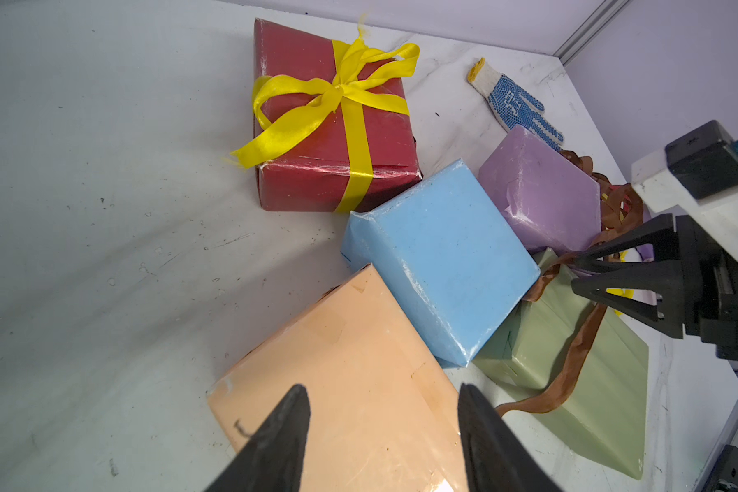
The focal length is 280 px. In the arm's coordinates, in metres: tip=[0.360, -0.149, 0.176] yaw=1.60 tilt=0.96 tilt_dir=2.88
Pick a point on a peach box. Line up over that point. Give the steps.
Peach box: pixel (351, 384)
Spot straight below the gripper: (332, 392)
Gap right in the image ~ 0.011 m
Gap up in the image ~ 0.005 m
Image right, in the arm's axes = (cos(yaw), sin(yaw)) = (cos(1.60), sin(1.60)) = (-0.029, 1.000)
Image up, in the arm's axes = (-sin(yaw), cos(yaw)) = (-1.000, -0.029)
Move = gap right * image right + gap up * image up = 0.011 * (-0.029, 1.000) + 0.005 * (-1.000, -0.029) = (-0.005, 0.011) m
New position = tip + move = (0.360, -0.149) + (-0.005, 0.011) = (0.355, -0.138) m
Distance to move = sqrt((-0.005)**2 + 0.011**2) = 0.012 m
Lined up already (within 0.02 m)? 0.012 < 0.02, so yes
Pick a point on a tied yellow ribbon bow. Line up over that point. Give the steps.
Tied yellow ribbon bow: pixel (337, 92)
Spot straight below the gripper: (332, 392)
Gap right in the image ~ -0.020 m
Gap up in the image ~ 0.206 m
Image right, in the arm's axes = (cos(yaw), sin(yaw)) = (cos(1.60), sin(1.60)) = (-0.029, 1.000)
Image up, in the arm's axes = (-sin(yaw), cos(yaw)) = (-1.000, -0.029)
Move = gap right * image right + gap up * image up = -0.020 * (-0.029, 1.000) + 0.206 * (-1.000, -0.029) = (-0.205, -0.026) m
New position = tip + move = (0.360, -0.149) + (-0.205, -0.026) = (0.155, -0.175) m
Distance to move = sqrt((-0.205)**2 + (-0.026)**2) = 0.207 m
Lined up already (within 0.02 m)? 0.207 >= 0.02, so no
